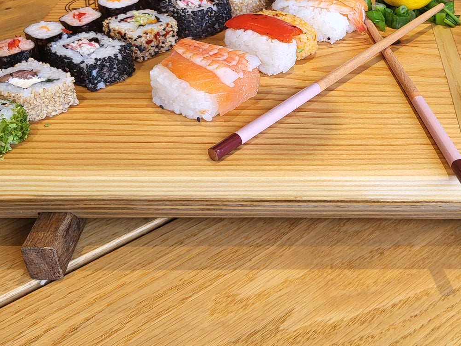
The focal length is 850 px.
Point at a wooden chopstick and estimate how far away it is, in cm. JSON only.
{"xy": [312, 89], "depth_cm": 59.9}
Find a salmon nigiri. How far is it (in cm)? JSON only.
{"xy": [204, 80], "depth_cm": 58.6}
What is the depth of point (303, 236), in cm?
57.0
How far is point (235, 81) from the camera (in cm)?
59.3
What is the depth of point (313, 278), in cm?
54.2
